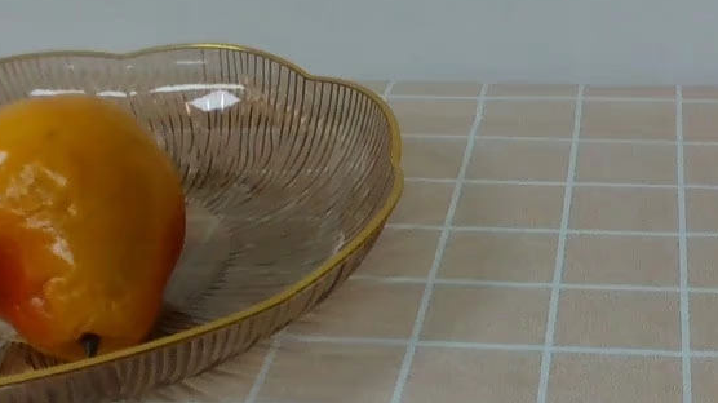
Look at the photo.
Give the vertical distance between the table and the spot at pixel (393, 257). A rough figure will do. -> 0.00 metres
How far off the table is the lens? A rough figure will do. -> 0.25 metres
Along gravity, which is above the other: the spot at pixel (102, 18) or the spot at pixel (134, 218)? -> the spot at pixel (134, 218)
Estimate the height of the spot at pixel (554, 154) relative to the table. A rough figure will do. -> 0.00 metres
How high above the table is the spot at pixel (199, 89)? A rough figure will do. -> 0.04 metres
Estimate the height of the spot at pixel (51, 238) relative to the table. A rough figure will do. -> 0.06 metres
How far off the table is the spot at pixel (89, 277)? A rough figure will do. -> 0.05 metres
